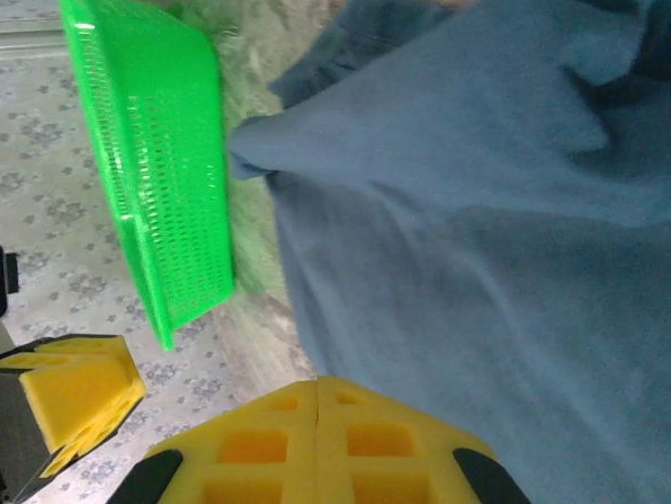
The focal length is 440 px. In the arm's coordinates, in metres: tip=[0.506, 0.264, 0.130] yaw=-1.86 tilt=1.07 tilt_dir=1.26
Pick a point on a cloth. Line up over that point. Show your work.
Cloth: at (480, 249)
Going straight down, the gripper lands at: (527, 308)
Gap right in the picture: about -0.020 m
Gap up in the picture: about 0.010 m
Picture right, in the arm's axes = (cos(yaw), sin(yaw)) = (cos(-1.86), sin(-1.86)) = (-0.285, -0.958)
Picture up, in the arm's axes = (-sin(yaw), cos(yaw)) = (0.958, -0.285)
Move = gap right * picture right + gap up * picture up = -0.020 * (-0.285, -0.958) + 0.010 * (0.958, -0.285) = (0.015, 0.016) m
New position = tip + move = (0.506, 0.264) + (0.015, 0.016) = (0.521, 0.280) m
Distance to move = sqrt(0.015^2 + 0.016^2) = 0.022 m
Lined up to begin with (within 0.02 m)? 0.022 >= 0.02, so no
